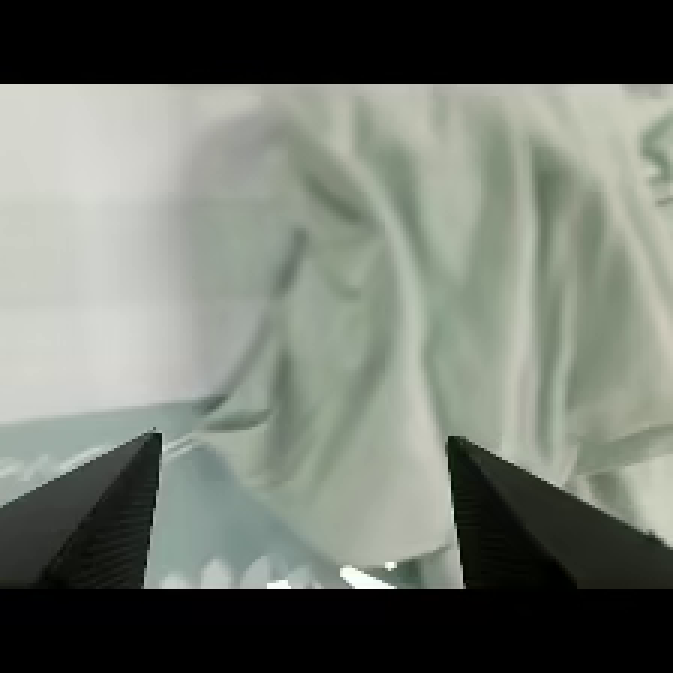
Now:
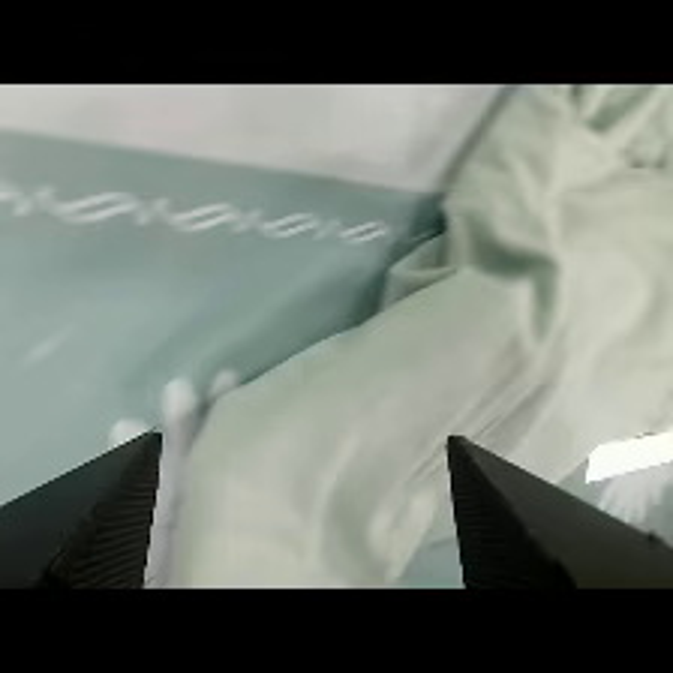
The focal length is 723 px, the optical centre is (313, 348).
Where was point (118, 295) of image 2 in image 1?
hidden
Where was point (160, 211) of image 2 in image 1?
hidden
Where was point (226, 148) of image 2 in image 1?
[185, 389]
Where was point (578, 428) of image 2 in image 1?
hidden
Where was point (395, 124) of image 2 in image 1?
[345, 326]
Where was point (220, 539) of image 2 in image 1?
out of view
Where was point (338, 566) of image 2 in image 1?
out of view
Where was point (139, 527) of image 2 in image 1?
on the gripper
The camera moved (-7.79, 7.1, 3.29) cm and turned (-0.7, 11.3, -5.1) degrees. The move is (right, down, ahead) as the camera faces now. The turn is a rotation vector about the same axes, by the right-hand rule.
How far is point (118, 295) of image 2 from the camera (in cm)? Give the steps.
In image 1: hidden, so can't triangulate
Estimated depth ≈ 22.3 cm
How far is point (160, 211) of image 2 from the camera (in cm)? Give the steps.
In image 1: hidden, so can't triangulate
Estimated depth ≈ 22.6 cm
